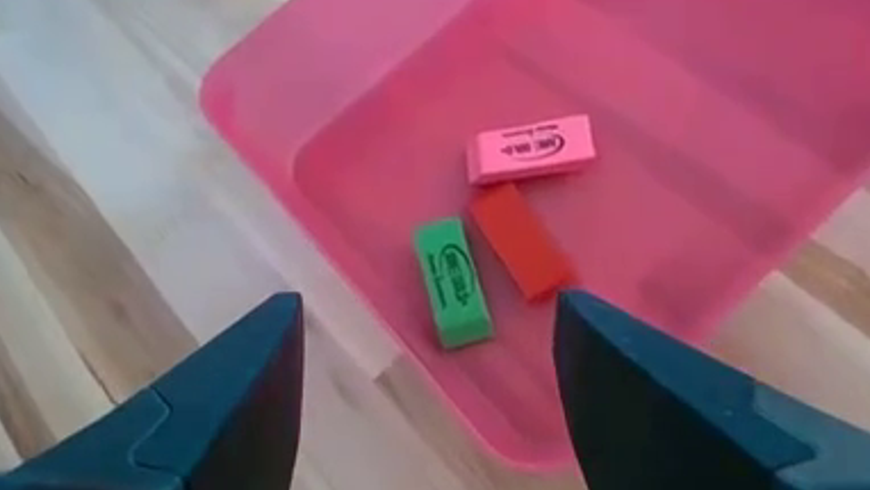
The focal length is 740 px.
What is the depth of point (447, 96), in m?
0.329
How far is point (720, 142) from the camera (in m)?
0.290
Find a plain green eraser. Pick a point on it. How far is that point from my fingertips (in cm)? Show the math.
Where the fingertips would meet: pixel (441, 322), depth: about 10.9 cm
Plain green eraser: pixel (442, 251), depth: about 29.1 cm
Forward = object depth - fingertip depth = 29.1 - 10.9 = 18.2 cm
Right of the fingertips: about 1.8 cm
Down from the fingertips: about 0.3 cm
Distance = sqrt(forward^2 + right^2 + down^2) = sqrt(18.2^2 + 1.8^2 + 0.3^2) = 18.3 cm
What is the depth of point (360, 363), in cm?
29.1
